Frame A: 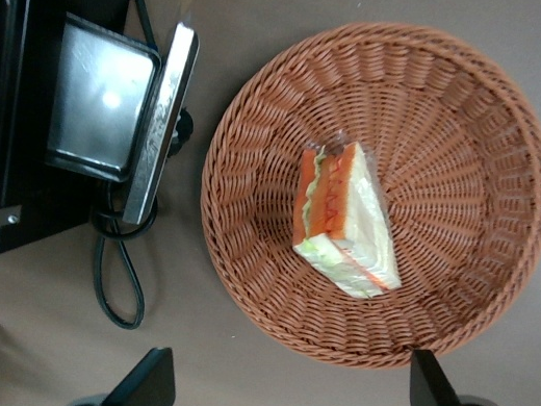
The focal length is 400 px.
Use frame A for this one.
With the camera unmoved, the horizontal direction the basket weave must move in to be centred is left.
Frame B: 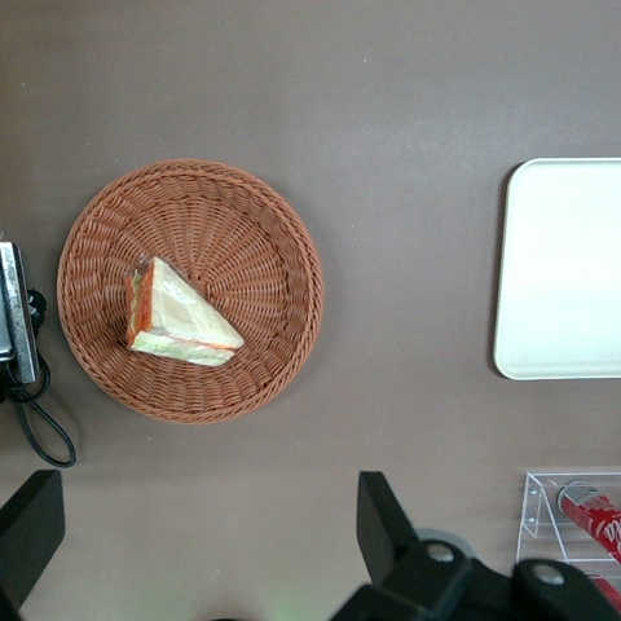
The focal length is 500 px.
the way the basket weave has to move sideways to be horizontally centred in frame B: right.
